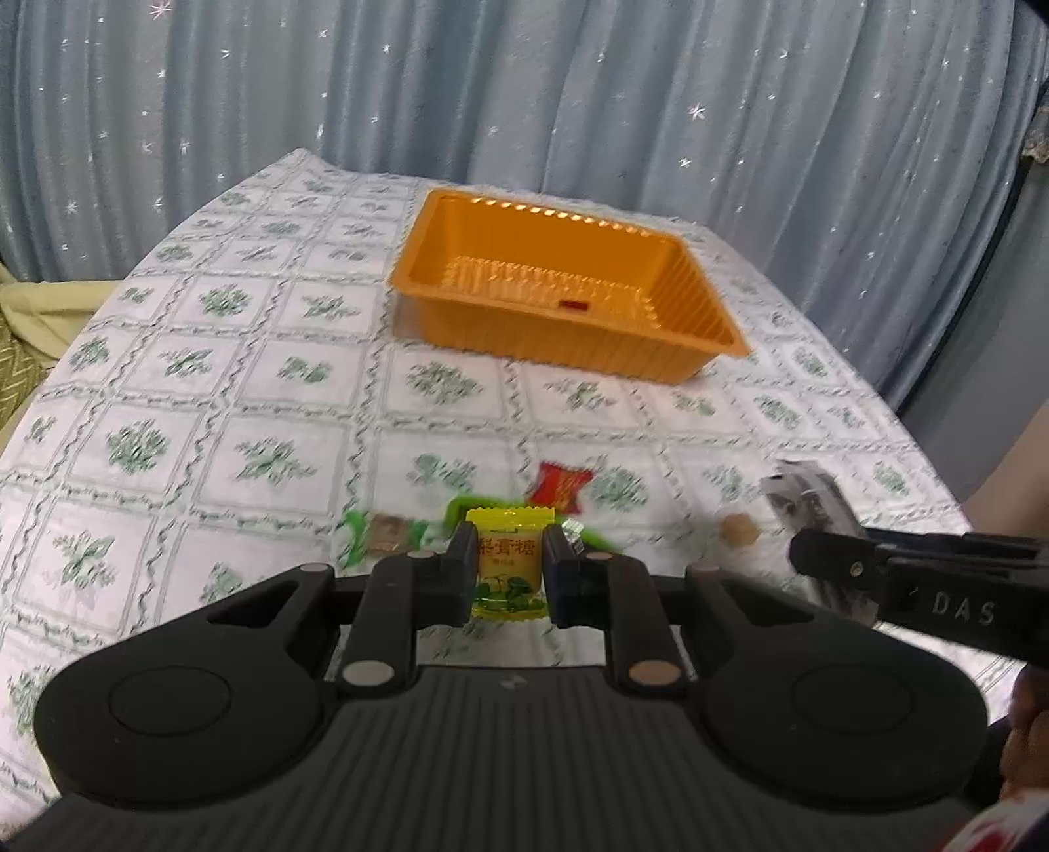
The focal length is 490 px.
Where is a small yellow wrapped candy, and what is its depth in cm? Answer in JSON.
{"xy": [509, 564], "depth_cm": 14.0}
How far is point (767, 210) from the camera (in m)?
0.90
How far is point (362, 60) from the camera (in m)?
0.62
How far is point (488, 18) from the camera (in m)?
0.60
